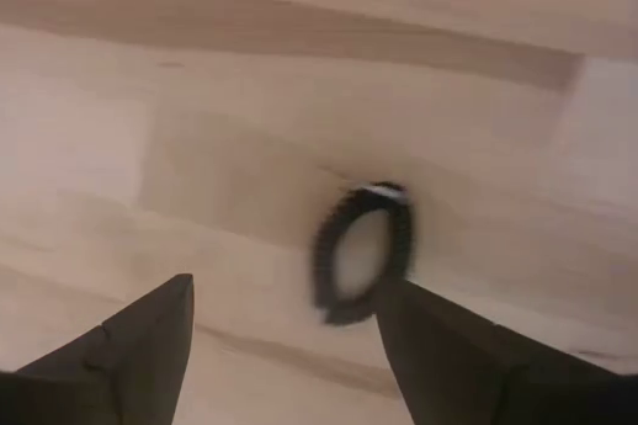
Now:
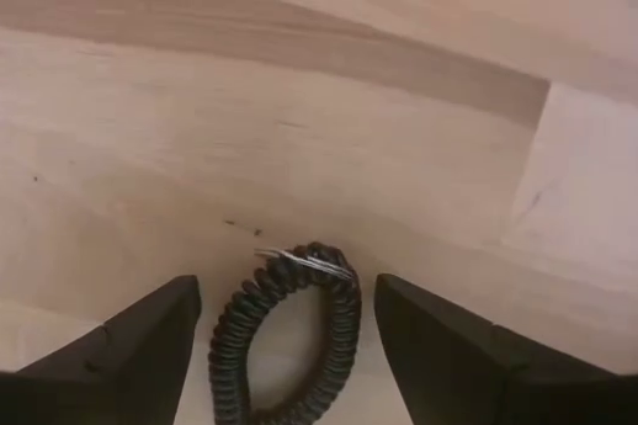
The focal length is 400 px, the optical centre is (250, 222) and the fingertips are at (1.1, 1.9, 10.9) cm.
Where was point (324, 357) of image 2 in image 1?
[392, 261]
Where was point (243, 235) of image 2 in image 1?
[332, 178]
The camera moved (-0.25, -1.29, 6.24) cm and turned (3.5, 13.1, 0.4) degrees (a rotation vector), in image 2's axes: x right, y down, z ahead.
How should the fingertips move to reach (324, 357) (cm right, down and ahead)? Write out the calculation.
Same point in image 1: (392, 261)
Lens distortion: small
Corrected for the turn = (392, 261) rotated by (-3.5, -13.1, -0.4) degrees = (296, 283)
Disparity in y = 283 − 357 = -74 px
Pixels from centre = 283 − 222 = 61 px
Depth = (focal length × move down − pixels from centre × move ahead) ÷ disparity = (400 × (-1.29) − 61 × 6.24) ÷ (-74) = (-516 − 380.64) ÷ (-74) = -896.64 ÷ (-74) = 12.1 cm
Right of the camera = (x − centre x) × depth ÷ focal length = (324 − 250) × 12.1 ÷ 400 = 2.2 cm
Down from the camera = (y − centre y) × depth ÷ focal length = (357 − 222) × 12.1 ÷ 400 = 4.1 cm
Offset = (right, down, depth) − fingertips = (2.2, 4.1, 12.1) − (1.1, 1.9, 10.9) = (1.1, 2.2, 1.2) cm
Between the fingers? no
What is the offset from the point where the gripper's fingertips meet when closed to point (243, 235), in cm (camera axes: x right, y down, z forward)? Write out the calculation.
Same point in image 1: (332, 178)
Lens distortion: small
Corrected for the turn = (332, 178) rotated by (-3.5, -13.1, -0.4) degrees = (239, 203)
Disparity in y = 203 − 235 = -32 px
Pixels from centre = 203 − 222 = -19 px
Depth = (focal length × move down − pixels from centre × move ahead) ÷ disparity = (400 × (-1.29) − (-19) × 6.24) ÷ (-32) = (-516 − (-118.56)) ÷ (-32) = -397.44 ÷ (-32) = 12.4 cm
Right of the camera = (x − centre x) × depth ÷ focal length = (243 − 250) × 12.4 ÷ 400 = -0.2 cm
Down from the camera = (y − centre y) × depth ÷ focal length = (235 − 222) × 12.4 ÷ 400 = 0.4 cm
Offset = (right, down, depth) − fingertips = (-0.2, 0.4, 12.4) − (1.1, 1.9, 10.9) = (-1.3, -1.5, 1.5) cm
Between the fingers? no
